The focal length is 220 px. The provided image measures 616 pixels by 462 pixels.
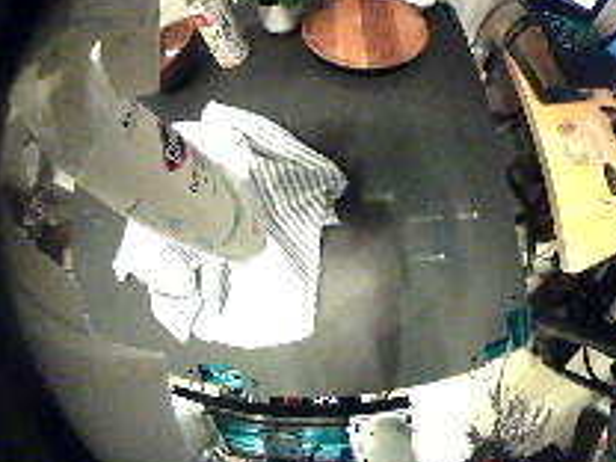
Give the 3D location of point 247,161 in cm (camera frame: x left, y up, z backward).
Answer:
(8.4, 8.7, -29.9)

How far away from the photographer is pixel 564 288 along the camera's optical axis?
0.640 meters

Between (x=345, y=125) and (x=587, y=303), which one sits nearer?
(x=345, y=125)

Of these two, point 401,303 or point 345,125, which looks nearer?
point 401,303

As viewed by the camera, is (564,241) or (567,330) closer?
(564,241)

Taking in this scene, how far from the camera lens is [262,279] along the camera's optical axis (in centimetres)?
33.0

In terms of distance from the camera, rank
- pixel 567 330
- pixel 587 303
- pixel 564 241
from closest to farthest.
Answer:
pixel 564 241
pixel 567 330
pixel 587 303

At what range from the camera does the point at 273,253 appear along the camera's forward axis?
31.0 cm

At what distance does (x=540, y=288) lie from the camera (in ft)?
2.586

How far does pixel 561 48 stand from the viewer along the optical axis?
138mm

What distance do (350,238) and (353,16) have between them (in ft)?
1.481

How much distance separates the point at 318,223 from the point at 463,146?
285 mm

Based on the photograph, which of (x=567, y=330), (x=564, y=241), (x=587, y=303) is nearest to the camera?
(x=564, y=241)

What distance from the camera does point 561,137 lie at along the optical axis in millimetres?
251

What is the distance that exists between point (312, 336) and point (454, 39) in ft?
2.218

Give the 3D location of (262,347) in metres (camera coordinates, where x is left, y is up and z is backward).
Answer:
(0.084, -0.185, -0.359)

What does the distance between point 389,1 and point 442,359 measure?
734 millimetres

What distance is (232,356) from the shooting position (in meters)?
0.371

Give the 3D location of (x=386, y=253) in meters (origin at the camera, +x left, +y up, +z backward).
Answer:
(-0.115, -0.036, -0.325)

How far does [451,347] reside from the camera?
29.4 centimetres

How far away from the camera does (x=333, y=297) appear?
0.340 metres

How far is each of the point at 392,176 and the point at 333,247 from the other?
14.6 centimetres

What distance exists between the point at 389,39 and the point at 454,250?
0.416m
